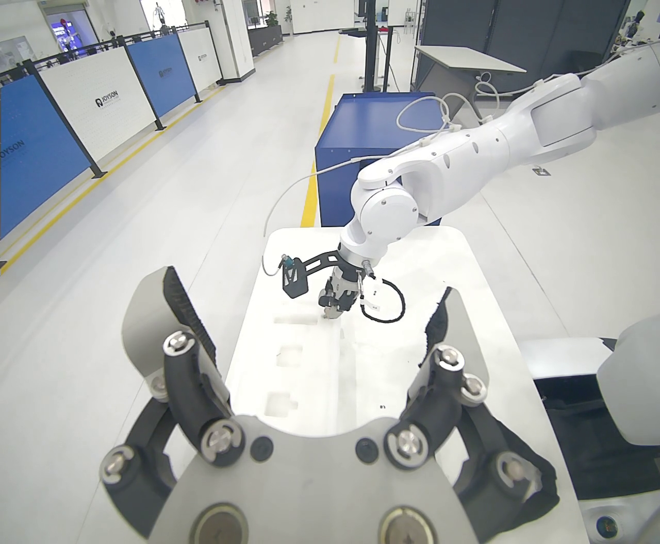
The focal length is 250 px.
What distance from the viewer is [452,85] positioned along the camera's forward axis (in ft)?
6.655

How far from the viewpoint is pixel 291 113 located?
3.264 meters

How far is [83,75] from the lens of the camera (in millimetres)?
2254

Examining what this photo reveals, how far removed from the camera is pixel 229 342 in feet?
3.976

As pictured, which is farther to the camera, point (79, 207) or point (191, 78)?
point (191, 78)

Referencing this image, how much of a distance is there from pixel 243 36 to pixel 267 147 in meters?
3.754

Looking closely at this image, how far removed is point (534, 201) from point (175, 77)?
4815 mm

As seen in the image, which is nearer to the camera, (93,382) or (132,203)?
(93,382)

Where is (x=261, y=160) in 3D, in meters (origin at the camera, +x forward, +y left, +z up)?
(2.452, 0.556, 1.146)

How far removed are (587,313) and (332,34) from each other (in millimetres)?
7938

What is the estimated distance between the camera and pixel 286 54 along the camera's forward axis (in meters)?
5.748

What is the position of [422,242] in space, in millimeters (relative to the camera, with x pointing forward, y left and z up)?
(713, -308, 94)

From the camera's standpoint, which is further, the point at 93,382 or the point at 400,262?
the point at 93,382

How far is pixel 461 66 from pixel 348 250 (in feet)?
7.492

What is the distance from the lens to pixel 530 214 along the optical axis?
5.635ft

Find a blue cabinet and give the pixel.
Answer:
[360, 151]

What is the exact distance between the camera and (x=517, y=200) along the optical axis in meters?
1.833

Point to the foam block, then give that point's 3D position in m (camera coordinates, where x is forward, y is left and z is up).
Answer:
(309, 355), at (0.481, 0.015, -0.157)

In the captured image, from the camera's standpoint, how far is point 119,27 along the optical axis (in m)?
3.530
